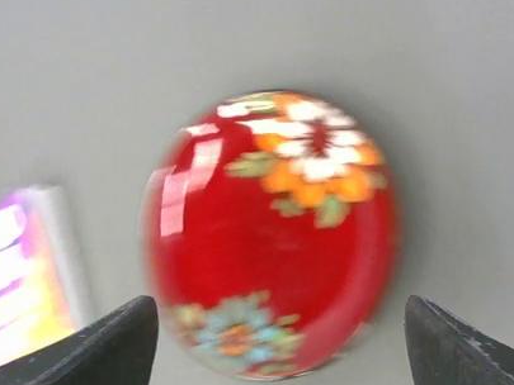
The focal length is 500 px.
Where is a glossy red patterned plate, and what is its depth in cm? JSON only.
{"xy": [269, 224], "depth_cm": 27.8}
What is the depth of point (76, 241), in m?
0.360
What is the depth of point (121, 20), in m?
0.351
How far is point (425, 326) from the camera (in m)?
0.129
